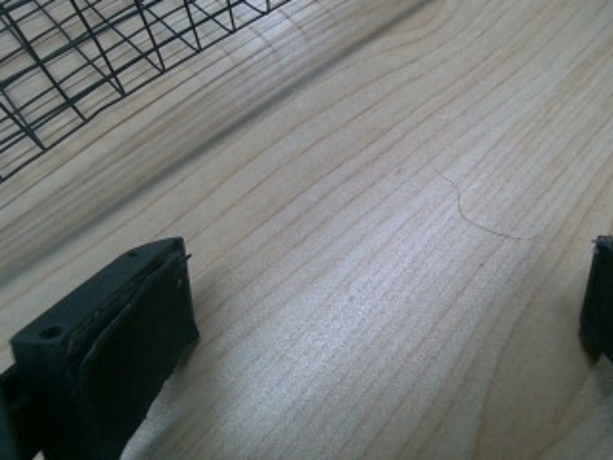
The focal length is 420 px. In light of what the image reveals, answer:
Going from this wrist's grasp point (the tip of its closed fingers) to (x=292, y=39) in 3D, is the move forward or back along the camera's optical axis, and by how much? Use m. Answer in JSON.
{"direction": "forward", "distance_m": 0.034}

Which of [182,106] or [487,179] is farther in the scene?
[182,106]

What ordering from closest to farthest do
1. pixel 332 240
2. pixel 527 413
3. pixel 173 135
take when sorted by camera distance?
1. pixel 527 413
2. pixel 332 240
3. pixel 173 135

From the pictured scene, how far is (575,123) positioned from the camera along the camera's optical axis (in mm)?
121

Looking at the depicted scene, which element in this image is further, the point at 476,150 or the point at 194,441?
the point at 476,150

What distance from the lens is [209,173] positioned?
124mm

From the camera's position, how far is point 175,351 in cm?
8.3

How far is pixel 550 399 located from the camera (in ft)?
0.287

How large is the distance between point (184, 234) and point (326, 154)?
4.6 cm

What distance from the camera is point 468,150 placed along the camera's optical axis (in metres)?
0.120

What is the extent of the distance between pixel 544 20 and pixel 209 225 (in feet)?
0.451

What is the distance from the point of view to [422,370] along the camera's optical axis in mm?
93

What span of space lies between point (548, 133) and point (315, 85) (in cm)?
7.5

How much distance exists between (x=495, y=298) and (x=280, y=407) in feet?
0.188

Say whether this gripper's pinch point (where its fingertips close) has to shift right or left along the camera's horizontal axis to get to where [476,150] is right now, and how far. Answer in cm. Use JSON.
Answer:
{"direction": "right", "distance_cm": 3.1}

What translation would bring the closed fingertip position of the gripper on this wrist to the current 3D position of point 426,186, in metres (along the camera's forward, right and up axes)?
(0.003, 0.014, 0.020)

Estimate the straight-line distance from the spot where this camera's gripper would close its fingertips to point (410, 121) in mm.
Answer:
45

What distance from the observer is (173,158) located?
0.418ft

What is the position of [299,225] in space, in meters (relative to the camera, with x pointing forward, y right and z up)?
(0.114, -0.002, 0.001)

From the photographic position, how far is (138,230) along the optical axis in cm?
11.7

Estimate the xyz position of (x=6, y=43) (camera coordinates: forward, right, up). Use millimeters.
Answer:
(155, -105, 66)

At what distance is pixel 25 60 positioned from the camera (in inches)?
5.91

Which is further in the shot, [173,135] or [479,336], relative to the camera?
[173,135]

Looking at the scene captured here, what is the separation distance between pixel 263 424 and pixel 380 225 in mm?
56

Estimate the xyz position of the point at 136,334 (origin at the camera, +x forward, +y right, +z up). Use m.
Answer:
(0.070, -0.028, -0.017)

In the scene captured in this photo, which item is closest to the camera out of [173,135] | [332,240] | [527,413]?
[527,413]

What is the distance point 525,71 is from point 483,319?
0.287 ft
